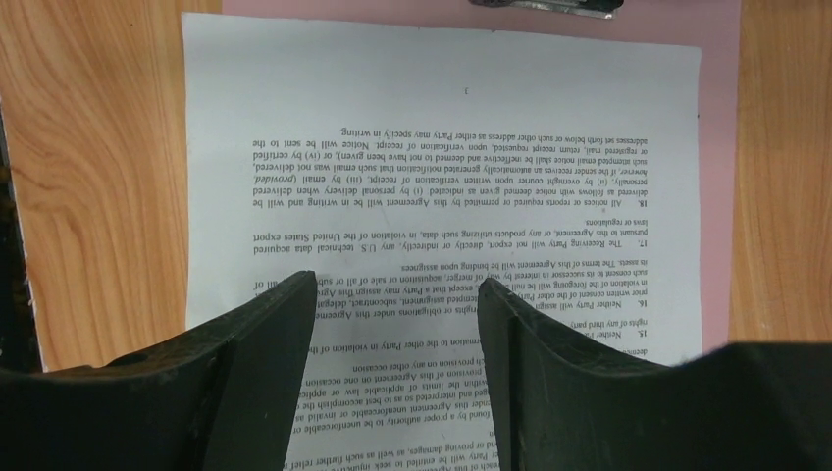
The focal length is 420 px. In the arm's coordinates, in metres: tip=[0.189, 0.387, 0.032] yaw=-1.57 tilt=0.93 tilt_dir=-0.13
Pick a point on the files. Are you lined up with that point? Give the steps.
Files: pixel (442, 128)
Going straight down, the gripper lands at: (390, 280)
Gap right in the image ≈ 0.020 m
Gap up in the image ≈ 0.060 m
Image right, in the arm's axes = (cos(yaw), sin(yaw)) = (cos(-1.57), sin(-1.57)) = (0.001, -1.000)
Image up, in the arm's axes = (-sin(yaw), cos(yaw)) = (1.000, 0.001)
Move = gap right * image right + gap up * image up = 0.020 * (0.001, -1.000) + 0.060 * (1.000, 0.001) = (0.060, -0.020) m
Goal = tip + move = (0.189, 0.387) + (0.060, -0.020) = (0.249, 0.367) m
Length of the move = sqrt(0.060^2 + (-0.020)^2) = 0.063 m
Lined up (within 0.02 m)? 0.063 >= 0.02, so no
